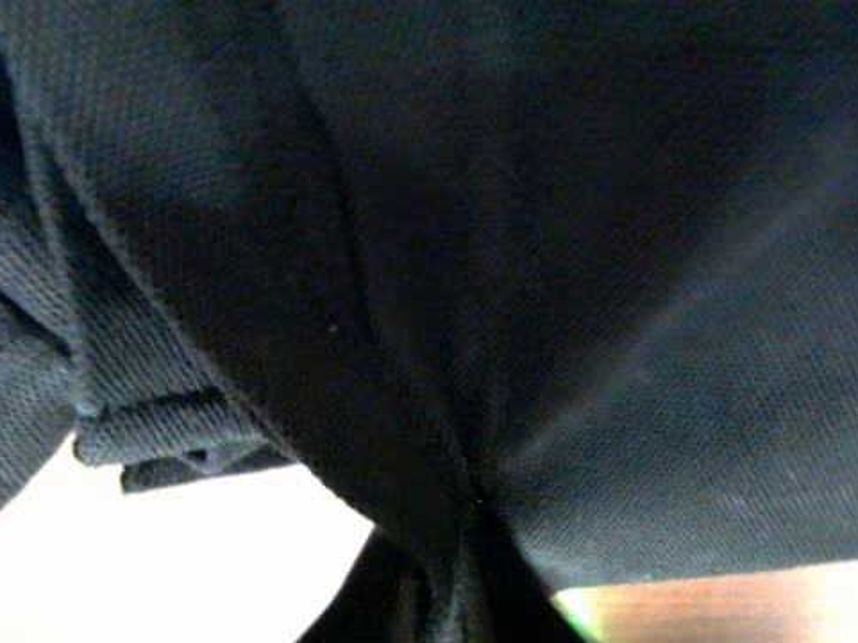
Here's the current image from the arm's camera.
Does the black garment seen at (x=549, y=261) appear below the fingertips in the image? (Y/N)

N.

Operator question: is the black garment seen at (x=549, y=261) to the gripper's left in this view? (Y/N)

N.

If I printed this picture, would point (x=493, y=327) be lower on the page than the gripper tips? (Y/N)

N.

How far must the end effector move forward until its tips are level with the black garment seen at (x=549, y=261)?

About 1.9cm.

